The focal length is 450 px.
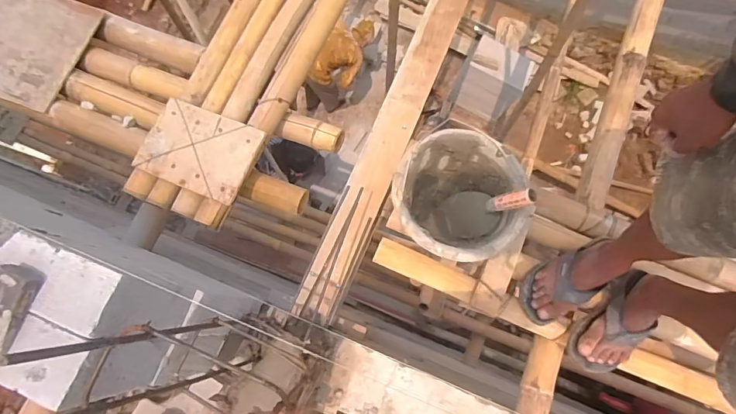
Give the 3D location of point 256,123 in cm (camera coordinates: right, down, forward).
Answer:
(-23.9, -17.9, 97.1)

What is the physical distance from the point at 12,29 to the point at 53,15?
110 millimetres

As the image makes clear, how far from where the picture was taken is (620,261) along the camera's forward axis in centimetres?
87.2

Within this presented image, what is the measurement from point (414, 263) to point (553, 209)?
13.23 inches

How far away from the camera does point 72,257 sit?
0.49 metres

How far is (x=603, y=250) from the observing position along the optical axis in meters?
0.90

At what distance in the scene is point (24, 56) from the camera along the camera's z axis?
3.559ft

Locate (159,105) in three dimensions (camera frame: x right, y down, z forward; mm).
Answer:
(-493, -239, 1068)

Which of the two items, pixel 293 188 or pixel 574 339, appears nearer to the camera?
pixel 574 339

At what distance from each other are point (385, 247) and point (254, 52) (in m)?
0.53

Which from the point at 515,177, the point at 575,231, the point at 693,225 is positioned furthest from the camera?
the point at 575,231

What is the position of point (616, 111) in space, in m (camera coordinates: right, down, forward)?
(0.610, -0.235, 1.109)

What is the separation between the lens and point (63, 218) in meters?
0.97

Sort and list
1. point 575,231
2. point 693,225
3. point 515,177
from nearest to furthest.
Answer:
1. point 693,225
2. point 515,177
3. point 575,231

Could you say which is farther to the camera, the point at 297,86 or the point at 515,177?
the point at 297,86

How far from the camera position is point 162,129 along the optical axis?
966 millimetres

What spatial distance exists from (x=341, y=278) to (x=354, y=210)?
168 millimetres

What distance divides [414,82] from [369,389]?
2.523ft

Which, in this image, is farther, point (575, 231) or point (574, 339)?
point (575, 231)

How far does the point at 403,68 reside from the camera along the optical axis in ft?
4.05

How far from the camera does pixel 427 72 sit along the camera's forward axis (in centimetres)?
118.5

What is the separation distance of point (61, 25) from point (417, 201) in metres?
0.95

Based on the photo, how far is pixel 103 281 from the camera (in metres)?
0.48
